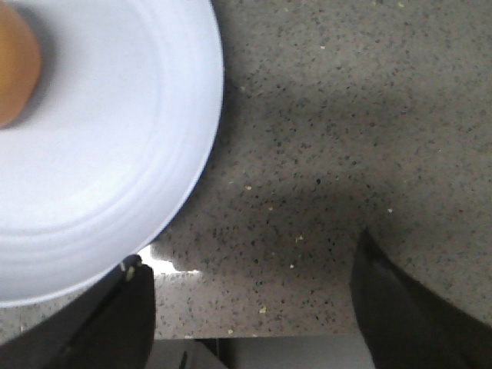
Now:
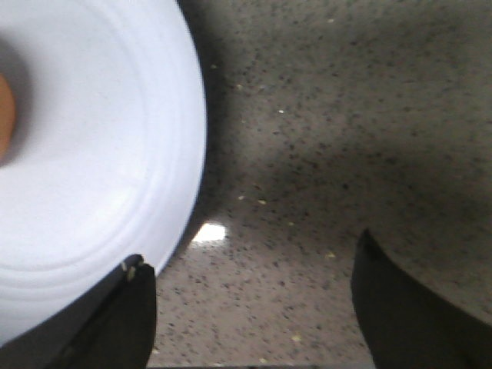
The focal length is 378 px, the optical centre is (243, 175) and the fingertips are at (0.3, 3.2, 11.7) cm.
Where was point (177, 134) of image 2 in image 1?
[187, 120]
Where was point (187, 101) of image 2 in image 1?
[203, 91]
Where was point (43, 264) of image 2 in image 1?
[31, 229]
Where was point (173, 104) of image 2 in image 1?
[188, 94]
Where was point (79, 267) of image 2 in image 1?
[67, 234]
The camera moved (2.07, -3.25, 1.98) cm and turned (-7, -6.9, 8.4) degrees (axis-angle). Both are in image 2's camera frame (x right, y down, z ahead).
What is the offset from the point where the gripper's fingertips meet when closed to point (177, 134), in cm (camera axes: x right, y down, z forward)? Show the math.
In image 1: (187, 120)
Lens distortion: small
Corrected for the turn = (187, 120) rotated by (7, 6.9, -8.4) degrees = (221, 78)
Parallax in y = 78 - 134 = -56 px
Pixels from centre = 78 - 175 = -97 px
Depth = (focal length × move down - pixels from centre × move ahead) / parallax = (378 × (-3.25) - (-97) × 1.98) / (-56) = (-1228.5 - (-192.06)) / (-56) = -1036.44 / (-56) = 18.5 cm
Right of the camera = (x - centre x) × depth / focal length = (177 - 243) × 18.5 / 378 = -3.2 cm
Down from the camera = (y - centre y) × depth / focal length = (134 - 175) × 18.5 / 378 = -2.0 cm
From the fingertips = (right, down, depth) - fingertips = (-3.2, -2.0, 18.5) - (0.3, 3.2, 11.7) = (-3.5, -5.2, 6.8) cm
Would the fingertips close on that exact spot? no
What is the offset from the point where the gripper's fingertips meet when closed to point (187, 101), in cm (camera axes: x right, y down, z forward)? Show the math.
In image 1: (203, 91)
Lens distortion: small
Corrected for the turn = (203, 91) rotated by (7, 6.9, -8.4) degrees = (232, 46)
Parallax in y = 46 - 101 = -55 px
Pixels from centre = 46 - 175 = -129 px
Depth = (focal length × move down - pixels from centre × move ahead) / parallax = (378 × (-3.25) - (-129) × 1.98) / (-55) = (-1228.5 - (-255.42)) / (-55) = -973.08 / (-55) = 17.7 cm
Right of the camera = (x - centre x) × depth / focal length = (187 - 243) × 17.7 / 378 = -2.6 cm
Down from the camera = (y - centre y) × depth / focal length = (101 - 175) × 17.7 / 378 = -3.5 cm
From the fingertips = (right, down, depth) - fingertips = (-2.6, -3.5, 17.7) - (0.3, 3.2, 11.7) = (-2.9, -6.7, 6.0) cm
Would the fingertips close on that exact spot? no
